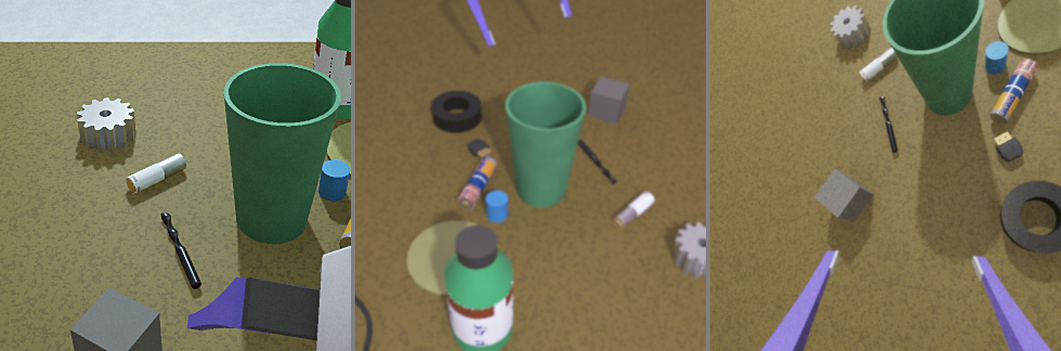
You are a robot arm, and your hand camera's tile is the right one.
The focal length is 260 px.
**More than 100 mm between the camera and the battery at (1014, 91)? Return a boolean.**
true

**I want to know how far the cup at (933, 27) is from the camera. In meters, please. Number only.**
0.237

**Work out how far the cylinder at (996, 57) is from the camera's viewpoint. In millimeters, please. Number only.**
254

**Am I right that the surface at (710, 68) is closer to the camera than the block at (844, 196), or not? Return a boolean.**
false

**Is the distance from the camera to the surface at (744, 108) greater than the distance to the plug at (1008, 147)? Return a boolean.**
true

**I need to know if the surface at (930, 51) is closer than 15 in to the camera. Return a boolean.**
true

